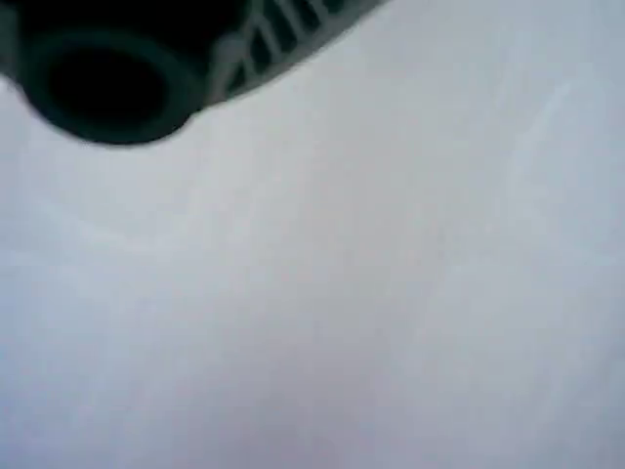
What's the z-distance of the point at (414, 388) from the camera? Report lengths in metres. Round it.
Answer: The camera is 0.29 m from the point at (414, 388).
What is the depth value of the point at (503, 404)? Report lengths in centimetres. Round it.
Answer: 29 cm.
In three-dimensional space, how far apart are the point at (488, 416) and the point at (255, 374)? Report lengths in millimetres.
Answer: roughly 156 mm
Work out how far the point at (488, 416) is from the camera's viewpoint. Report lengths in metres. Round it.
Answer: Maybe 0.29 m.
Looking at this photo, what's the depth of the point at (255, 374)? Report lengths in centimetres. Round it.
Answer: Approximately 29 cm.
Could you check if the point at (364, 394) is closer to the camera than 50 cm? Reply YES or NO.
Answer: YES
